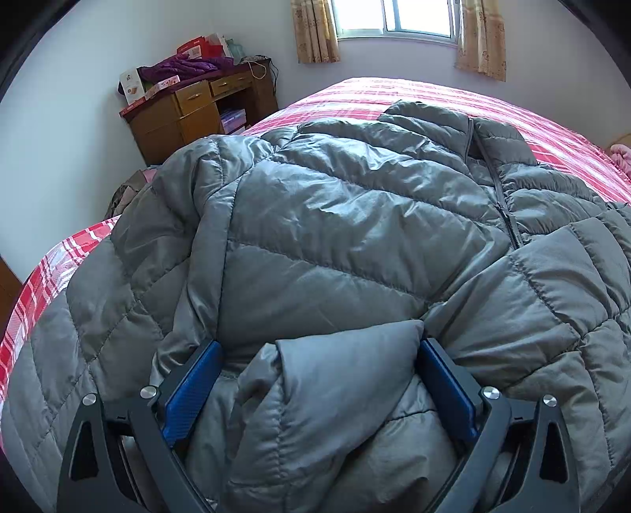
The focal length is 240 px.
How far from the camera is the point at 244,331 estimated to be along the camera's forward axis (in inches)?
4.24

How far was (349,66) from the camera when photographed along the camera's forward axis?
1.392m

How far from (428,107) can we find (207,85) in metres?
1.501

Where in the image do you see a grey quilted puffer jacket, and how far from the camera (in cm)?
(335, 236), 11.7 cm

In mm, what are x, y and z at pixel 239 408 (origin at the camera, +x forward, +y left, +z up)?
(75, 28, -50)

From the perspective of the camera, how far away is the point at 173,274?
12.6 centimetres

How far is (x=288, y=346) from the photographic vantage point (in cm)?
8.5

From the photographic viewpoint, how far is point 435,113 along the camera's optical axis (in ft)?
0.686

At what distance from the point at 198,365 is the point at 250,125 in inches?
81.61

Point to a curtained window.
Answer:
(394, 19)

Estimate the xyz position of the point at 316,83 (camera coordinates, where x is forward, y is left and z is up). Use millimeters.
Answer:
(1587, 7, 1558)

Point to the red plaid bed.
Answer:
[375,98]

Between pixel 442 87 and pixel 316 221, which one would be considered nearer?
pixel 316 221

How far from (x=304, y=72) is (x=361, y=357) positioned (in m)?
2.216

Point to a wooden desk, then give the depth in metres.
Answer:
[196, 106], 1.063 metres

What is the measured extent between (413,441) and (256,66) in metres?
2.154

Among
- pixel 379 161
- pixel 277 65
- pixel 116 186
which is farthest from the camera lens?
pixel 277 65

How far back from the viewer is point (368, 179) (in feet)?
0.483

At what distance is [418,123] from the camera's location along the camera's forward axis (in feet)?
0.673

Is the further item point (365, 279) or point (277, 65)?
point (277, 65)

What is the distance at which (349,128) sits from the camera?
19.6 centimetres
